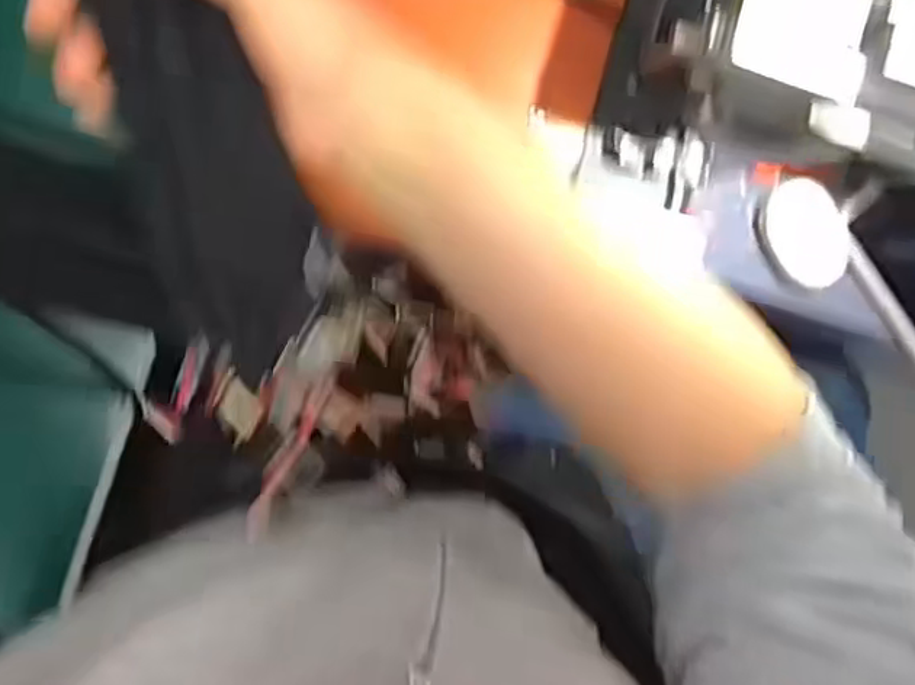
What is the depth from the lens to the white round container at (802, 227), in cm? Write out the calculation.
Opposite edges: (802, 176), (802, 290)
Real size across the view: about 7.0 cm
Size in pixels = 290 - 176 = 114 px
Focal length: about 840 px
Distance from the camera = focal length * real size / size in pixels = 840 * 7.0 / 114 = 51.6 cm
